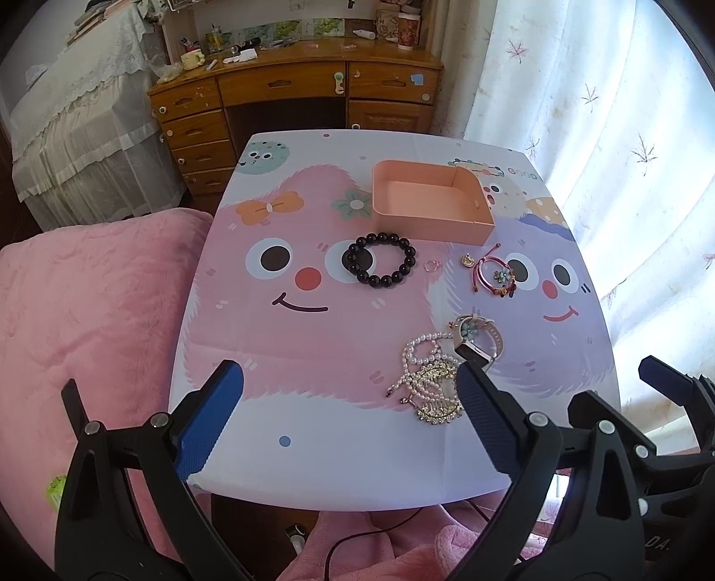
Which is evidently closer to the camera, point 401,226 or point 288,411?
point 288,411

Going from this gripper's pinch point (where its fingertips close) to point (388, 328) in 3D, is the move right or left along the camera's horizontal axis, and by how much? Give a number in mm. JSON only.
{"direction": "right", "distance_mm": 46}

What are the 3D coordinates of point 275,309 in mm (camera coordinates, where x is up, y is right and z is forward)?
(-36, -93, 333)

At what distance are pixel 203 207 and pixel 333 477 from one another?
4.600 feet

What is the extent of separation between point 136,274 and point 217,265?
336 mm

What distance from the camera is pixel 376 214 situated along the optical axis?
0.36 meters

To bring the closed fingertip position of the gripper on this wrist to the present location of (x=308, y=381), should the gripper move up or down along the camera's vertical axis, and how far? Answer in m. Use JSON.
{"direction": "down", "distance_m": 0.078}

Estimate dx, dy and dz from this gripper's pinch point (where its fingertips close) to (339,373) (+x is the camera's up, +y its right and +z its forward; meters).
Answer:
(-0.070, -0.012, 0.165)

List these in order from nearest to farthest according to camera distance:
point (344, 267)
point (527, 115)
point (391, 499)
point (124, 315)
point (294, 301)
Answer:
point (391, 499)
point (294, 301)
point (344, 267)
point (124, 315)
point (527, 115)

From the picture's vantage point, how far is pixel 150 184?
40.43 inches

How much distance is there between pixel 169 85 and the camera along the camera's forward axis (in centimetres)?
70.5

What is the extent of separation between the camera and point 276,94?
84.0cm

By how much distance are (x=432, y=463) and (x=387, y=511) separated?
0.08 meters

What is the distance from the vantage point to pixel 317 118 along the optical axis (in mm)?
986

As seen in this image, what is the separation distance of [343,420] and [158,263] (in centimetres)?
54.2

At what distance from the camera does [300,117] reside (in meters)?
0.99

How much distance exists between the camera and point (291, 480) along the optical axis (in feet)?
0.76

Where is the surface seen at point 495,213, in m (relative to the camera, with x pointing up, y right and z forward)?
(0.117, 0.256, 0.426)

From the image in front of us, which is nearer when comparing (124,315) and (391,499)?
(391,499)

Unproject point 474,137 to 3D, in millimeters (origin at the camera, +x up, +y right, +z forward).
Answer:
(415, 360, 664)

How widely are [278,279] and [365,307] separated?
4.70 inches

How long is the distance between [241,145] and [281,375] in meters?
1.14

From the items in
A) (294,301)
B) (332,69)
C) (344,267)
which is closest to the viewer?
(294,301)

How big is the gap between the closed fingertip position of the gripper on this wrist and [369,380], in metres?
0.18

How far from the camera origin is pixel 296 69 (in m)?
0.76

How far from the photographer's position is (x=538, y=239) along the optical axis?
0.40 metres

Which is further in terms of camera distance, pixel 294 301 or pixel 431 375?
pixel 294 301
